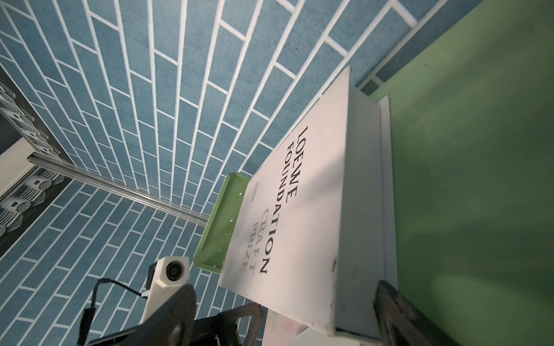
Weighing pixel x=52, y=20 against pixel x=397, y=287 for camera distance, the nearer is pixel x=397, y=287.
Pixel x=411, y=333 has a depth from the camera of seven centimetres.
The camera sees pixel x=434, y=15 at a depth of twenty-one centimetres.
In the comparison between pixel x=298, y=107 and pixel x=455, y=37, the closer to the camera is pixel x=455, y=37.
